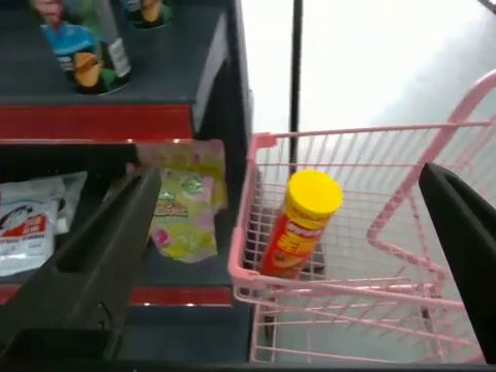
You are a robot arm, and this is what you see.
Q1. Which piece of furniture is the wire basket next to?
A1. The wire basket is next to a dark shelf unit.

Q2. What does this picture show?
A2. A gripper's view of a pink wire basket holding a red and yellow canister, beside dark shelves with red edges that hold packaged goods.

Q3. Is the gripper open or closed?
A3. The gripper is open.

Q4. i need the depth for the pale green bag at [181, 202]
(in mm) Digits only.
A4. 608

Q5. In the real world, how wide is the yellow lid at [314, 192], in mm? Digits only.
A5. 67

